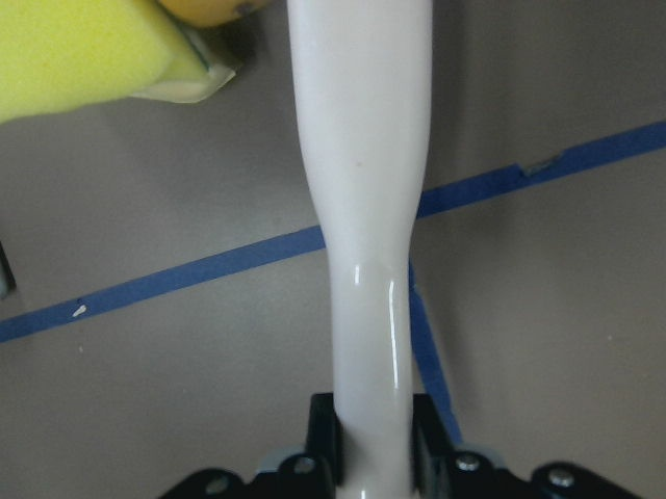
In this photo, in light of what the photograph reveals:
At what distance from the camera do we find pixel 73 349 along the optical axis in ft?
0.741

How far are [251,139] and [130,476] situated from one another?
178 mm

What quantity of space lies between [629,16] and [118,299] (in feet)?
0.761

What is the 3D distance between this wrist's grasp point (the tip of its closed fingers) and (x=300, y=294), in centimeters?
6.7

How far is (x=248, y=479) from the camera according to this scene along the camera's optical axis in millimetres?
233

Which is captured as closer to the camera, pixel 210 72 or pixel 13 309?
pixel 210 72

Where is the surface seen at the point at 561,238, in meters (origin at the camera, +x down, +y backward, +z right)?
(-0.005, -0.191, 0.090)

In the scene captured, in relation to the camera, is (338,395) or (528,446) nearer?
(338,395)

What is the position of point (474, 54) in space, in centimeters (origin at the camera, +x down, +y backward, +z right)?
(-7.3, -17.8, 5.1)

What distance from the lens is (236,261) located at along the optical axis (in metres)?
0.206

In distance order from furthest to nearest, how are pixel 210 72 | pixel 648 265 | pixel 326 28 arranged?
pixel 648 265 → pixel 210 72 → pixel 326 28

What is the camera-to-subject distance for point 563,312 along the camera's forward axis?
19.8cm

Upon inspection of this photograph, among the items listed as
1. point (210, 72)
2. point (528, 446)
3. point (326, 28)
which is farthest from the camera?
point (528, 446)

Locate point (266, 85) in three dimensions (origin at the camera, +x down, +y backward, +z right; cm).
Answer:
(-6.4, -18.8, -2.6)

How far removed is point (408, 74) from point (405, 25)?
0.039ft

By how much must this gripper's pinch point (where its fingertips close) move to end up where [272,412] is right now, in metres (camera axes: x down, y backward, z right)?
(0.017, -0.063, -0.041)

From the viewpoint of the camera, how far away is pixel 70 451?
0.789ft

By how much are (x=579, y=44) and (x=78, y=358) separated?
0.817 ft

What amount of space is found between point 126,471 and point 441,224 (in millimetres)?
196

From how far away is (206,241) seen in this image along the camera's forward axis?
206 mm

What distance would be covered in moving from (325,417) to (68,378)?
0.504 ft

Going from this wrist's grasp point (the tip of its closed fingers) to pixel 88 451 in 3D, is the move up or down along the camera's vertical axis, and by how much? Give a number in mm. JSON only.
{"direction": "down", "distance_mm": 42}

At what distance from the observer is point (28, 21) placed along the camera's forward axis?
133 mm

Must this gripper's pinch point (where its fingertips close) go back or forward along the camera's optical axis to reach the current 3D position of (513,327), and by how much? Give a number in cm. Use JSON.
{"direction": "forward", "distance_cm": 4.2}

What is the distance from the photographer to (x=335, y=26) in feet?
0.402

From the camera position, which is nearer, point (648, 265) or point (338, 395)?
point (338, 395)

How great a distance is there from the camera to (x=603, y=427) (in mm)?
209
